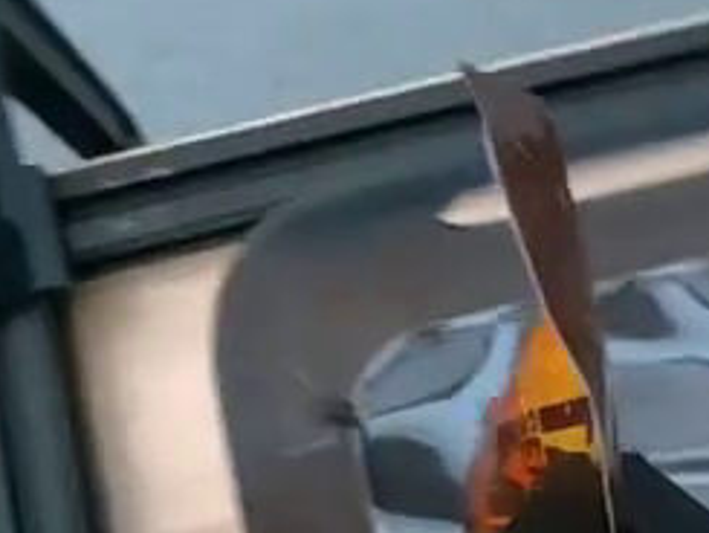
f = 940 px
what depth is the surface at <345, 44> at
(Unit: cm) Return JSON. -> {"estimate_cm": 117.4}
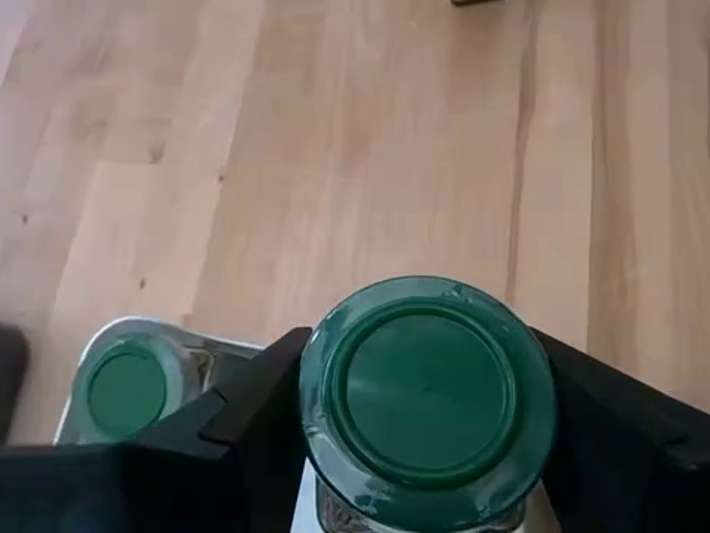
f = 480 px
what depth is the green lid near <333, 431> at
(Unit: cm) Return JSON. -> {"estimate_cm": 7.8}
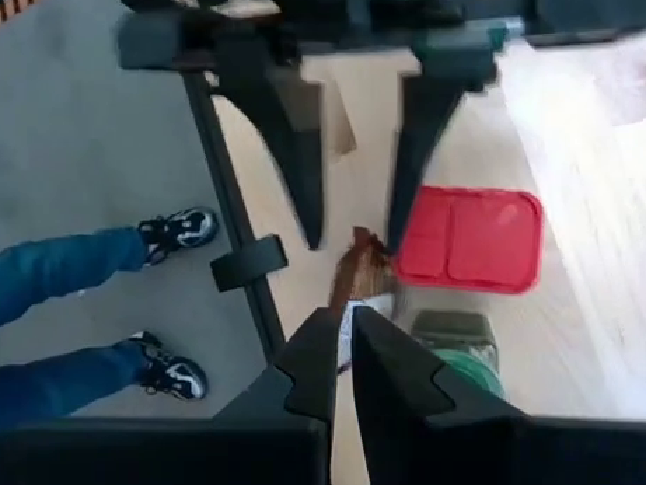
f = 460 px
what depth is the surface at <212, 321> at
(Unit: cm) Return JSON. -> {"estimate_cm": 126.0}
